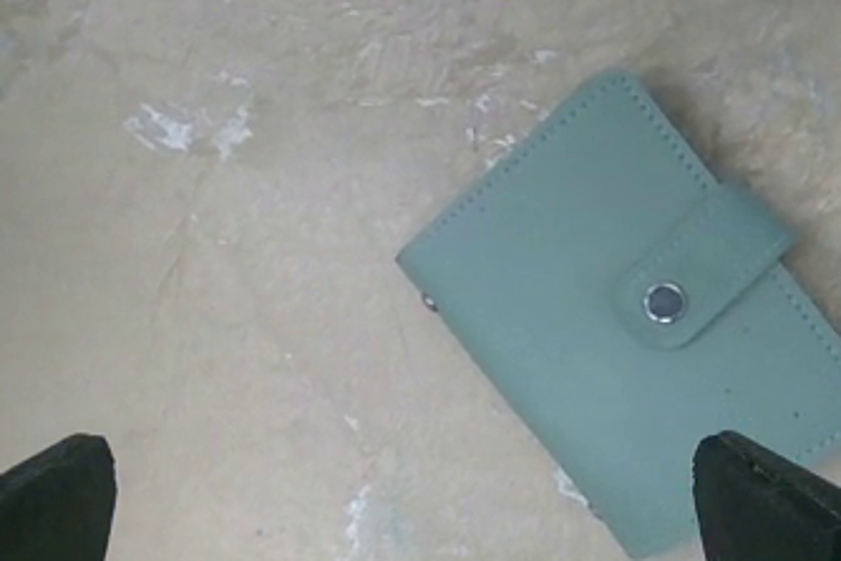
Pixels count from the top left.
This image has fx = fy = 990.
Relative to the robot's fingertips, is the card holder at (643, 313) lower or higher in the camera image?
In the camera image, the card holder at (643, 313) appears higher than the robot's fingertips.
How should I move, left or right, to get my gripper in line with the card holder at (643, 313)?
Looks like right.
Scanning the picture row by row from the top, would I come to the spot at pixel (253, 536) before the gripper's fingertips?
No.
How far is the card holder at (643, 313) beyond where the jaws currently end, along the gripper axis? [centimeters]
It's 7.6 centimeters.
